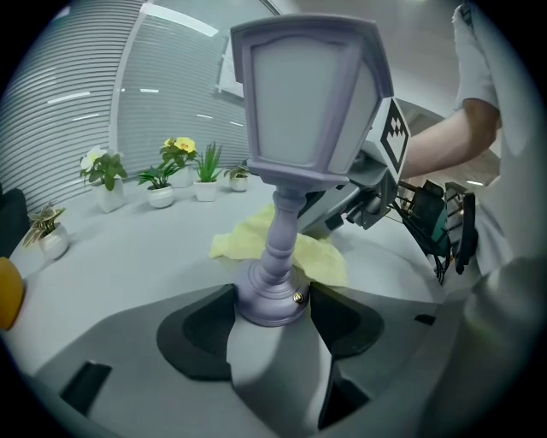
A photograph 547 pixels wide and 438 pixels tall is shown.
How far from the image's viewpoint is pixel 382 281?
0.450ft

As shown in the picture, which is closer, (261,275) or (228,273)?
(261,275)

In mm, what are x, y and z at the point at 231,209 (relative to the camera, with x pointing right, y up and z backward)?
(-91, 22, -266)

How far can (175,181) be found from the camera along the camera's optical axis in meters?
0.346

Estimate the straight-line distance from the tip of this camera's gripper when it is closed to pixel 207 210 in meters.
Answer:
0.210

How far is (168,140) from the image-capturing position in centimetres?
27.8

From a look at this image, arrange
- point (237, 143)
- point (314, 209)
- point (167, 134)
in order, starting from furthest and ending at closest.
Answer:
point (237, 143) > point (167, 134) > point (314, 209)

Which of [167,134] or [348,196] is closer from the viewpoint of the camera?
[348,196]

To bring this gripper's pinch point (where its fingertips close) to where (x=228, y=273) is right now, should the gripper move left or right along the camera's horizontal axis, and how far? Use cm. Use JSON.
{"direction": "left", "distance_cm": 5.6}

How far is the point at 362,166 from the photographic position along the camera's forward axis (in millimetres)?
98

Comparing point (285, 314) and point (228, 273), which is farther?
point (228, 273)

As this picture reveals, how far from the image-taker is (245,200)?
323mm

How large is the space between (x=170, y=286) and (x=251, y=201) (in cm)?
25.5

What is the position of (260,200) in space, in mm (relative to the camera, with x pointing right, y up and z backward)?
(-36, 51, -338)

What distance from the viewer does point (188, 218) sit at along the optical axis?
209 mm

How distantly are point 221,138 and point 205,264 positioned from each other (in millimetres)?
905

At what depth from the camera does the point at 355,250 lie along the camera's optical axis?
0.195 meters

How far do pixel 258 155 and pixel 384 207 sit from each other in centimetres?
13.6

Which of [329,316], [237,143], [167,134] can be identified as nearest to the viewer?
[329,316]

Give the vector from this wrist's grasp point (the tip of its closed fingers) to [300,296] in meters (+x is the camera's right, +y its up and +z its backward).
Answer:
(0.012, -0.004, 0.023)

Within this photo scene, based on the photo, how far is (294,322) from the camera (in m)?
0.090

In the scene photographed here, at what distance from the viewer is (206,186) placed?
10.38 inches

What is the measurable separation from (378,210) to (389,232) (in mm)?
261

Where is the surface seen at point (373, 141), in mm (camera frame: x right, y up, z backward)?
(70, 55, -69)

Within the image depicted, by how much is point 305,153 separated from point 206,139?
2.914ft

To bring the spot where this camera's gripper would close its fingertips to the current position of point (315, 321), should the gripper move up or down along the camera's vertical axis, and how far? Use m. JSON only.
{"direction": "down", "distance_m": 0.020}

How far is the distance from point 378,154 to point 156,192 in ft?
1.104
